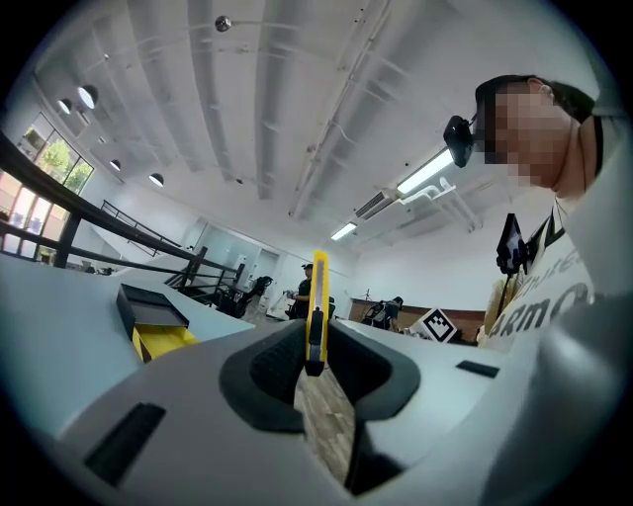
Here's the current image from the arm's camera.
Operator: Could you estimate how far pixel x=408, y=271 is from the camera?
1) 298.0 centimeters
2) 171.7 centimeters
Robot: 1
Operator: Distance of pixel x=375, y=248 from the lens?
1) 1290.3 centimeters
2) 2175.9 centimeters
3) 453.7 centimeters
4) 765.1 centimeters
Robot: 3
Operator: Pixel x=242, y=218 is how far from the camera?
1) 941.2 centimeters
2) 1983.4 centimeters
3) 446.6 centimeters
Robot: 3
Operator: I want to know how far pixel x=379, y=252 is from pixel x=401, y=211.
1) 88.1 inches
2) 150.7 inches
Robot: 1
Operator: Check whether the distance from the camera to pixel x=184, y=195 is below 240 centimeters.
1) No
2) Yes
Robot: 1
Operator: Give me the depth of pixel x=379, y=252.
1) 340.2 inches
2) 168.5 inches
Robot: 2
